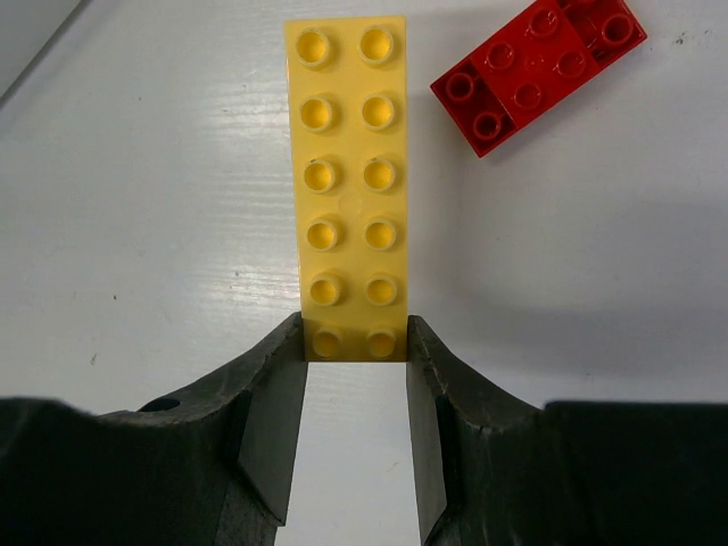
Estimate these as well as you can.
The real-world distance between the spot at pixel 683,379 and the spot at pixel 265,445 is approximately 172mm.
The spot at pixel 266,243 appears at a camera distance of 202mm.
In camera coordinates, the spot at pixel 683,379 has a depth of 178mm.
